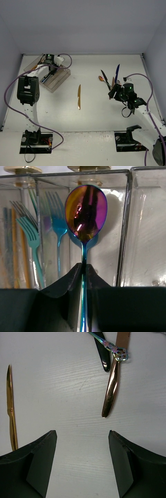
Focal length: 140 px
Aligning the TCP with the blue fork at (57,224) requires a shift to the left.
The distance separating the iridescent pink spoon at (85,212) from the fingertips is 6 cm.
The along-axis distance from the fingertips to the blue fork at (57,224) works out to 6 cm.
